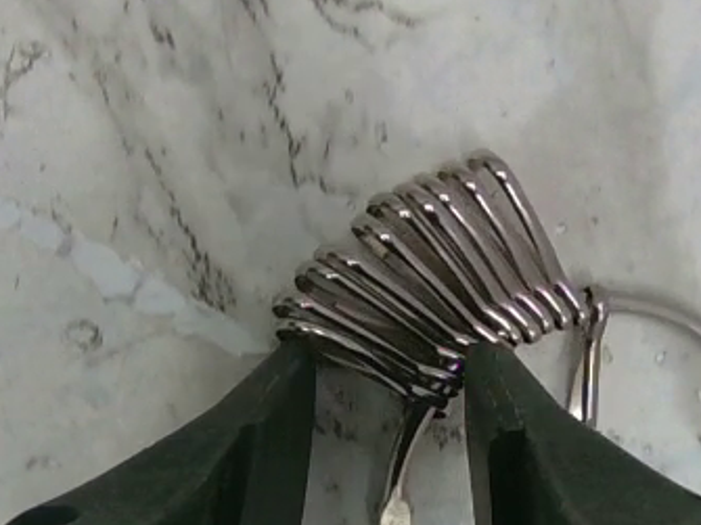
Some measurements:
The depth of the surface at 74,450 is 6.1 in.
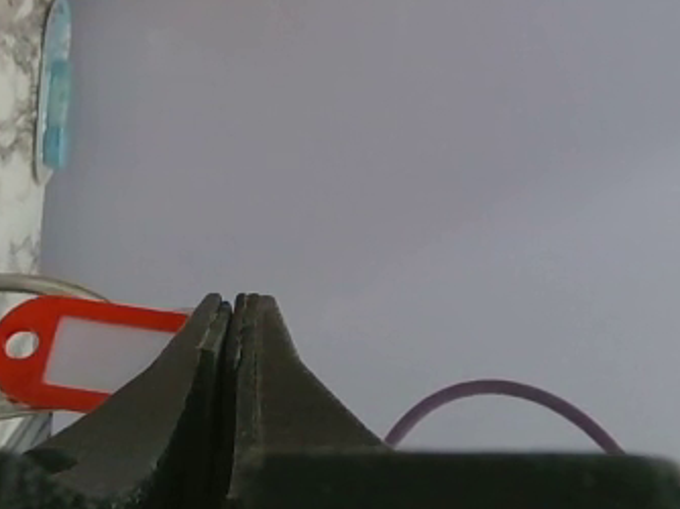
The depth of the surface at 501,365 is 31.8 in.
